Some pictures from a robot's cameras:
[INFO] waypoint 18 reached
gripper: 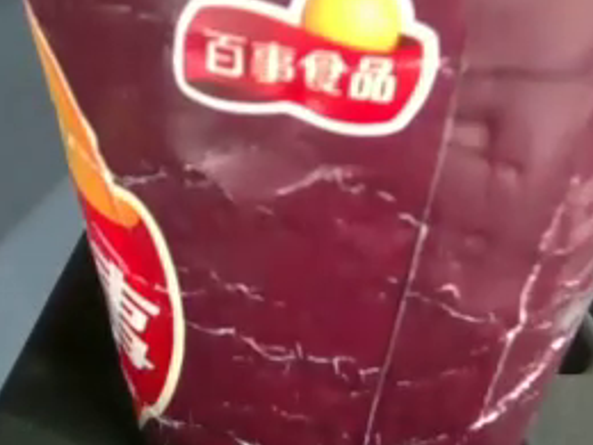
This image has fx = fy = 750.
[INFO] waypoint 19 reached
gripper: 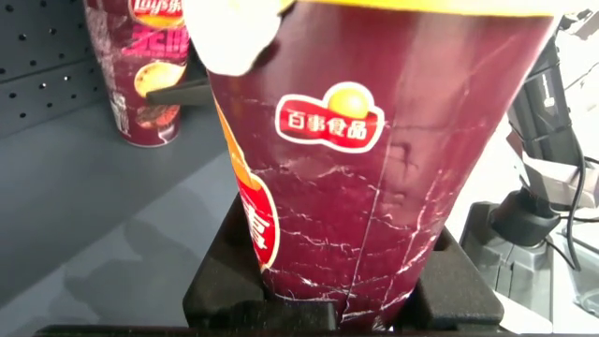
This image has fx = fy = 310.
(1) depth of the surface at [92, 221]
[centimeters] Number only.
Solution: 27.3
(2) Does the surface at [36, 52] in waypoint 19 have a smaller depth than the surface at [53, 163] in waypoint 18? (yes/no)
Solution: Yes.
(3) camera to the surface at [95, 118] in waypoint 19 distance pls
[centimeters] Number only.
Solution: 34.7
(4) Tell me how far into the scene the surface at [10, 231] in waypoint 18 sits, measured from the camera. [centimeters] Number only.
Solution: 40.8
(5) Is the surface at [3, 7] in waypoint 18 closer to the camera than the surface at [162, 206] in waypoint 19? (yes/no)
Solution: No.
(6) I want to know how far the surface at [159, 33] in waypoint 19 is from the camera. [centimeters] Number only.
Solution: 24.4
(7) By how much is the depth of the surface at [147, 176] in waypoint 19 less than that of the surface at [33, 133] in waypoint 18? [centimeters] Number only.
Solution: 14.9
